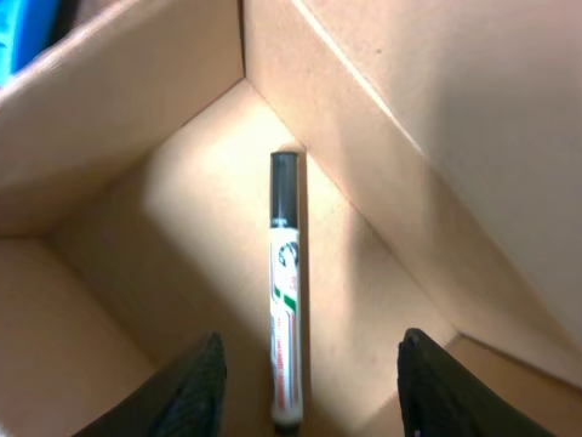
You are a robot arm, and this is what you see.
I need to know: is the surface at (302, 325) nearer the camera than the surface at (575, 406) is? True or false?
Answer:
False.
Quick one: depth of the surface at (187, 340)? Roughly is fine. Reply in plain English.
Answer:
The picture puts the surface at (187, 340) at a depth of 201 millimetres.
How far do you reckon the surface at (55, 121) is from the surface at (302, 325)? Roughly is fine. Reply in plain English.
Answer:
Straight-line distance, the surface at (55, 121) to the surface at (302, 325): 142 millimetres.
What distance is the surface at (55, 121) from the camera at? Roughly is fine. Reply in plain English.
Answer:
In camera coordinates, the surface at (55, 121) has a depth of 121 millimetres.
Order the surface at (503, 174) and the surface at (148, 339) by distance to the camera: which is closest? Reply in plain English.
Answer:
Depth-wise, of the surface at (503, 174) and the surface at (148, 339), the nearer is the surface at (503, 174).
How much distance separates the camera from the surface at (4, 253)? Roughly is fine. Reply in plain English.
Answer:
The estimated depth of the surface at (4, 253) from the camera is 159 millimetres.
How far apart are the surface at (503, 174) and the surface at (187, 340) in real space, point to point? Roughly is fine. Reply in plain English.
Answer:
A straight line from the surface at (503, 174) to the surface at (187, 340) would be 162 millimetres long.
